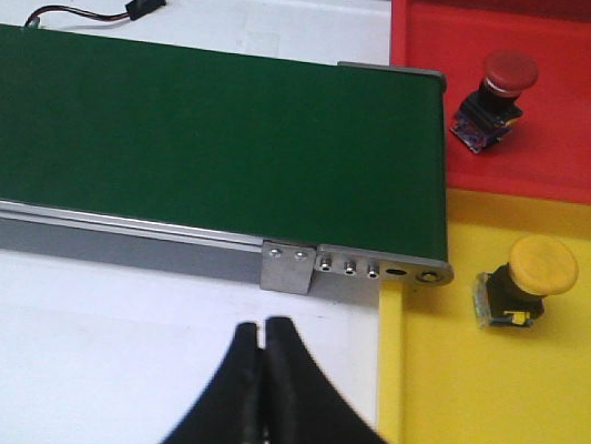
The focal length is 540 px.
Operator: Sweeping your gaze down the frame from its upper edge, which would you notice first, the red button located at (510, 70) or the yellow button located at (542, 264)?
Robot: the red button
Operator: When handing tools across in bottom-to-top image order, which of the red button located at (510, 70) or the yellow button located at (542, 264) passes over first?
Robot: the yellow button
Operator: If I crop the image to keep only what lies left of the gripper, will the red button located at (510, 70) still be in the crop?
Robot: no
